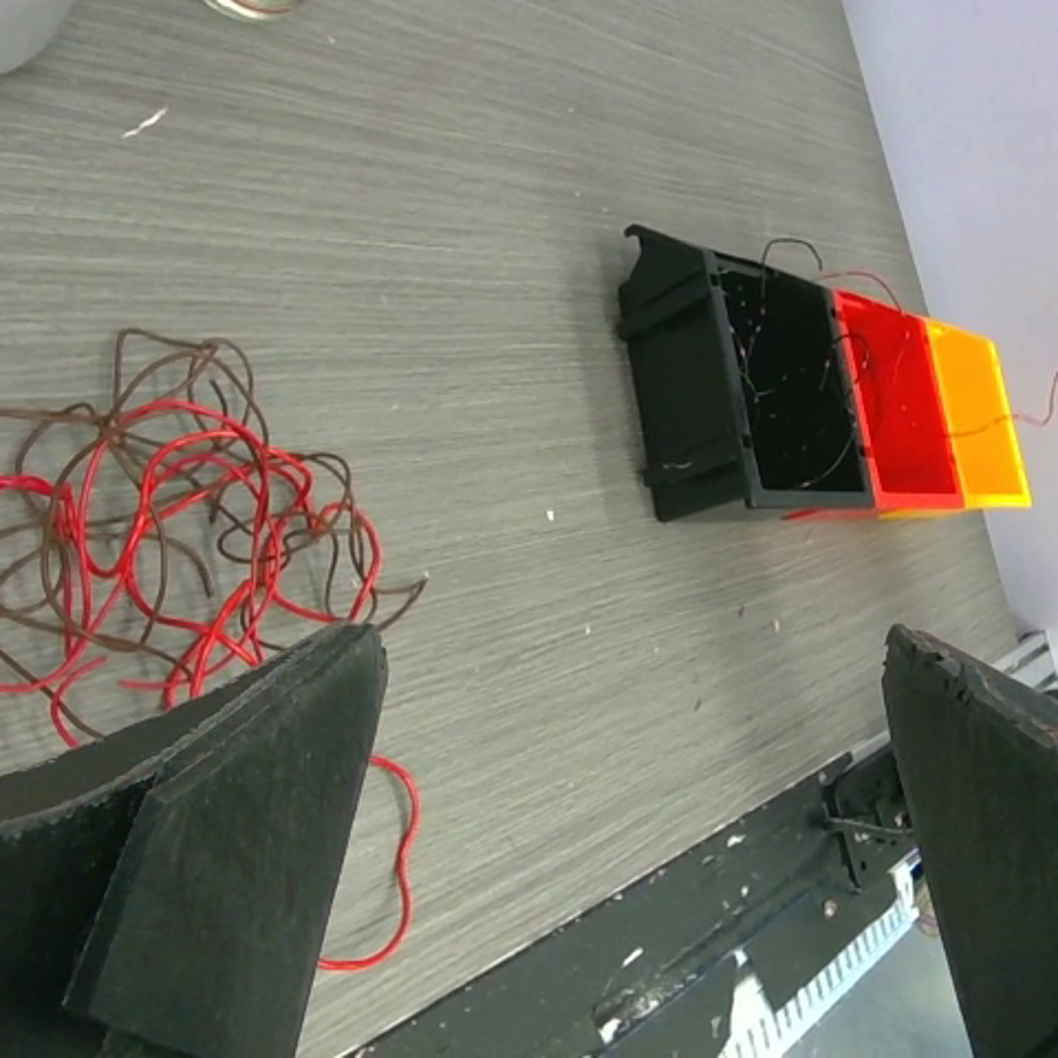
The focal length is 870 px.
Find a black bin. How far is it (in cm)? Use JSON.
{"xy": [739, 417], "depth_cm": 44.6}
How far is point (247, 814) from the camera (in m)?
0.10
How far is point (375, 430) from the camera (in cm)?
38.5
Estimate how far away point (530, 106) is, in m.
0.50
